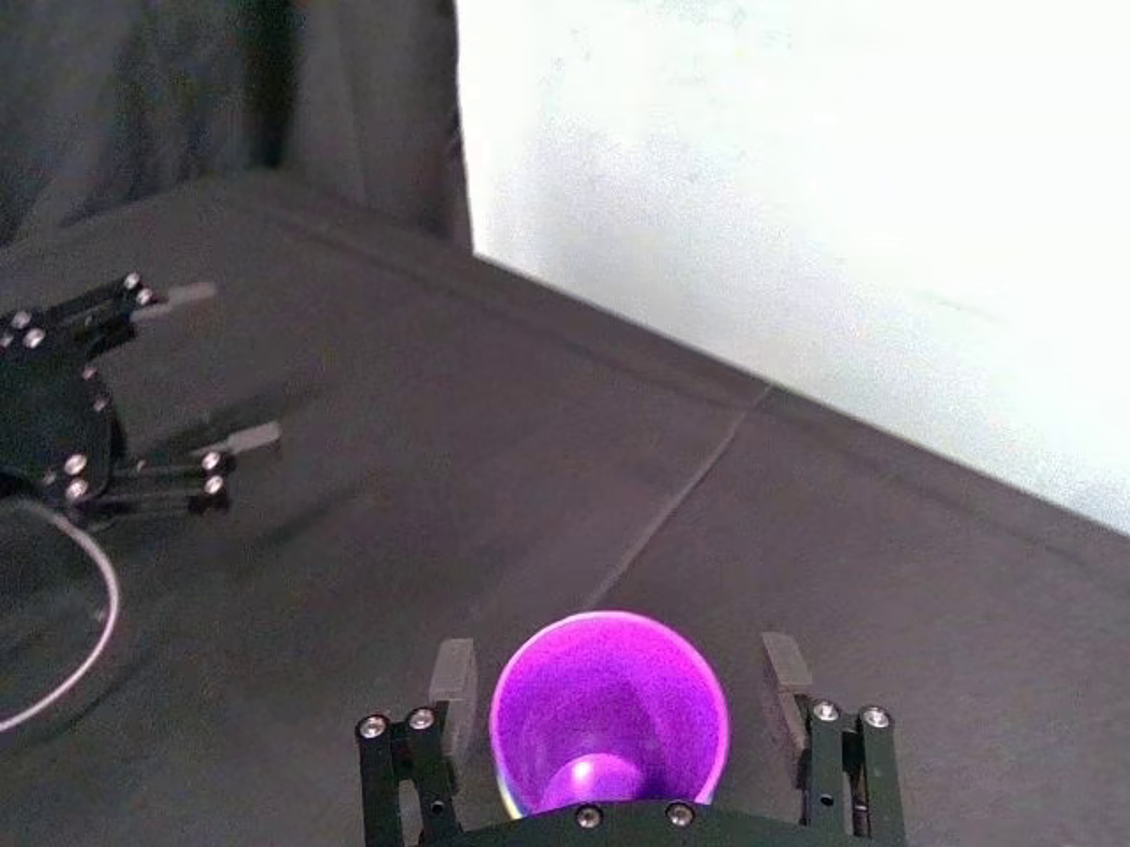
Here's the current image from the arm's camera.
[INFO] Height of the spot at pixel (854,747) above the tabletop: 15.5 centimeters
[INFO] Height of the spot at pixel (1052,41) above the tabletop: 16.1 centimeters
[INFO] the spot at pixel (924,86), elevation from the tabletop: 11.9 centimeters
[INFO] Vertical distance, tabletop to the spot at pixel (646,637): 8.5 centimeters
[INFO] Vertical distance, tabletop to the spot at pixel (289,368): 0.0 centimeters
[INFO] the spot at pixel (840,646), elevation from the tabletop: 0.0 centimeters
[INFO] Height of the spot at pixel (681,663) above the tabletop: 8.5 centimeters
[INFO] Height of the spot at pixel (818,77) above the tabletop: 10.9 centimeters
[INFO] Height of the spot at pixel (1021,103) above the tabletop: 12.1 centimeters
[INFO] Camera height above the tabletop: 28.9 centimeters
